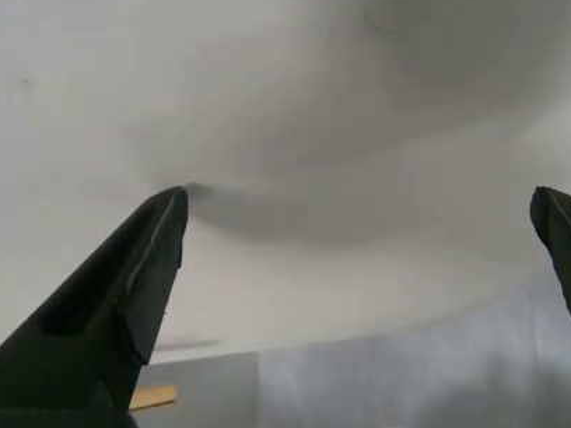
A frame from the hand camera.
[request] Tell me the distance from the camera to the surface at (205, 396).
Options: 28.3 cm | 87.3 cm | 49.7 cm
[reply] 87.3 cm
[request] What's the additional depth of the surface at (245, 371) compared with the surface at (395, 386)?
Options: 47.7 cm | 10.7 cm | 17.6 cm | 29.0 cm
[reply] 17.6 cm
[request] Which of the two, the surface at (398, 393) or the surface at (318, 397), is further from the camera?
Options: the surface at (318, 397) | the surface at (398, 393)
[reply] the surface at (318, 397)
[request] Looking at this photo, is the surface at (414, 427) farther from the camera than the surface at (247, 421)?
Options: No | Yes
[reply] No
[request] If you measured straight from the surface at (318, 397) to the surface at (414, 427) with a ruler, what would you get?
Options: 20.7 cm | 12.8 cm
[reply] 20.7 cm
